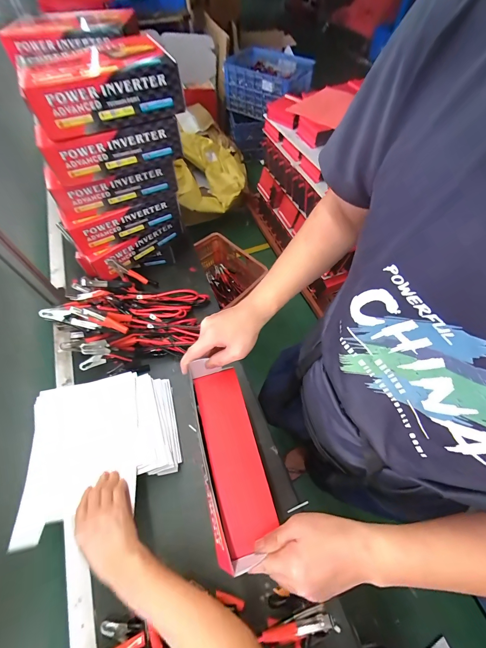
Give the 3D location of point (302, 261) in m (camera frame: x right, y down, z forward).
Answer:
(0.093, -0.097, 0.434)

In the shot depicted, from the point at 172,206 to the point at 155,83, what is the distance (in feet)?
0.81

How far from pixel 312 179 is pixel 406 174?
117.8cm

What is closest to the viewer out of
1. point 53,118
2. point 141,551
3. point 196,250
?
point 141,551

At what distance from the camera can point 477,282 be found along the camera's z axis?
0.19m

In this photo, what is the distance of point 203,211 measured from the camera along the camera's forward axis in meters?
2.02

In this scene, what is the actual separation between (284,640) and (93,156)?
0.90 m

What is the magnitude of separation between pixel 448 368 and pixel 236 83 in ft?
8.63

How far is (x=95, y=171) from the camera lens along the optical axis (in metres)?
0.58

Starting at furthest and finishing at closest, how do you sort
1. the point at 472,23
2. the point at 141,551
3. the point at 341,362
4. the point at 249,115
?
the point at 249,115
the point at 141,551
the point at 341,362
the point at 472,23

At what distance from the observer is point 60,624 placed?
0.83 meters

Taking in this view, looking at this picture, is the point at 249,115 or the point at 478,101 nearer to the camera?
the point at 478,101

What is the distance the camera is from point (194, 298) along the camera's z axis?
0.76 meters

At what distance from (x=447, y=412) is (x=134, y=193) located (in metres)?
0.71

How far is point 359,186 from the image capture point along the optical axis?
328 mm

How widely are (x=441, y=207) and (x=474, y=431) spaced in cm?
17.6

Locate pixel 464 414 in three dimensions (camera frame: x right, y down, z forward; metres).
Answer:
(0.179, 0.074, 0.225)

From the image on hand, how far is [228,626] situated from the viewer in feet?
1.09

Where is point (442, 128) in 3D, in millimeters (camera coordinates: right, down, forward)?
(138, -136, 193)

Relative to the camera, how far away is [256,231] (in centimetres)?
218.3

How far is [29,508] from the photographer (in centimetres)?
45.2

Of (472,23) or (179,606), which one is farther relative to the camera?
(179,606)

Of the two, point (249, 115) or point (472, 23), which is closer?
point (472, 23)
